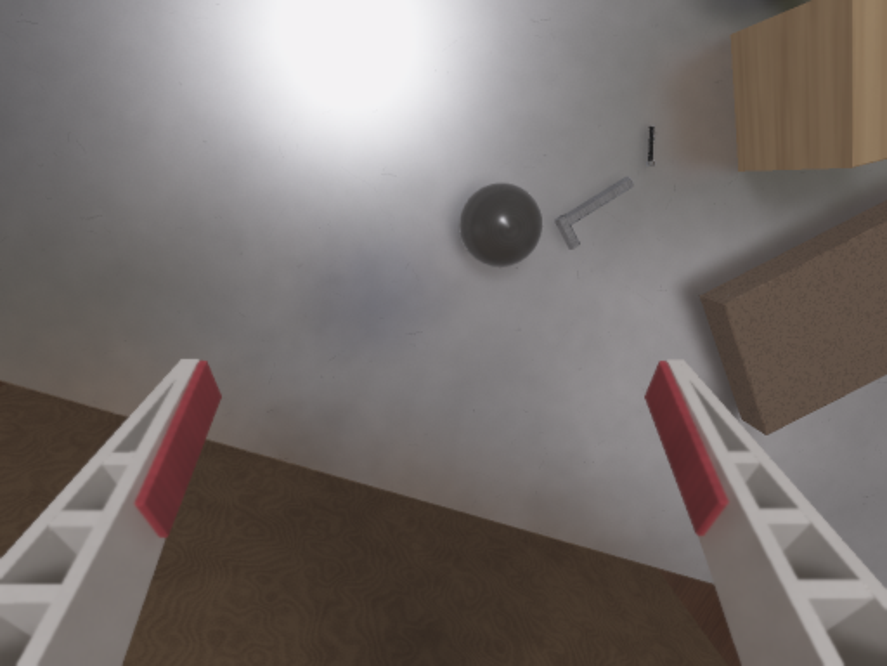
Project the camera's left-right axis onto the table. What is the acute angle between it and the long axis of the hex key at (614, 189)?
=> 31 deg
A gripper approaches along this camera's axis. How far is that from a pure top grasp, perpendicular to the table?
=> 17 deg
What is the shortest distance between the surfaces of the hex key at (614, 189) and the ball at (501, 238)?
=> 1.7 cm
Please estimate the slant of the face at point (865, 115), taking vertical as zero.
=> 90 deg
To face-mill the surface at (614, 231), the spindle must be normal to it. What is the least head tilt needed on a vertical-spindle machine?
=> 0 deg
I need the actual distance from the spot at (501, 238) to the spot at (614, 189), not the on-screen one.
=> 7.7 cm
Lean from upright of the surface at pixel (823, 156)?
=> 0 deg
